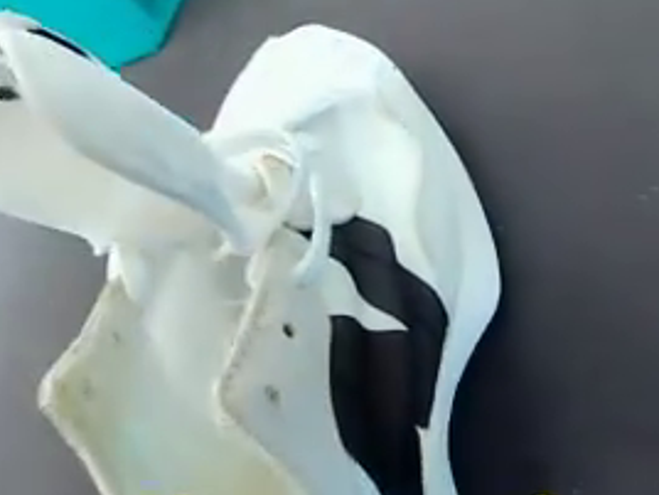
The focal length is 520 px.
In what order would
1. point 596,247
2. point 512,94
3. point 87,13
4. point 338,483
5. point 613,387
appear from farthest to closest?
point 87,13, point 512,94, point 596,247, point 613,387, point 338,483

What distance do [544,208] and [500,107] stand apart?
5.4 cm

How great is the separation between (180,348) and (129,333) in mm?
15

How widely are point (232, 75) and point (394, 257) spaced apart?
211 millimetres

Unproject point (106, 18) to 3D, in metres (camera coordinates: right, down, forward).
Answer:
(-0.169, -0.179, 0.343)

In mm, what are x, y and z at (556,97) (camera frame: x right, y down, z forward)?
(98, -68, 205)

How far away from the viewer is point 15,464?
306mm

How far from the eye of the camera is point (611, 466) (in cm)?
14.7

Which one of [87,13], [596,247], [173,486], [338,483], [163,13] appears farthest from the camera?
[163,13]

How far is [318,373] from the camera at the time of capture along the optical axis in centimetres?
11.3

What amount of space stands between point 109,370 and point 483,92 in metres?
0.191

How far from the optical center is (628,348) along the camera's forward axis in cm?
15.8

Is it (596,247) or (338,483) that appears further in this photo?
(596,247)

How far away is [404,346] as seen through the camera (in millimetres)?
144

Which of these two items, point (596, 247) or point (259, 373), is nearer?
point (259, 373)

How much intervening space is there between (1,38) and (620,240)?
195 mm

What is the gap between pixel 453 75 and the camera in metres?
0.234

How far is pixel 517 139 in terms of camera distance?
0.207 meters

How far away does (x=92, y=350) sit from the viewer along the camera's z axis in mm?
125

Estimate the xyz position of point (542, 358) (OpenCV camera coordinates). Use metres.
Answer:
(0.077, 0.038, 0.172)

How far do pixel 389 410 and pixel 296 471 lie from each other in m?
0.044

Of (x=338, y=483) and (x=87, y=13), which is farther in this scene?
(x=87, y=13)

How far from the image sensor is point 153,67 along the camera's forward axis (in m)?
0.369
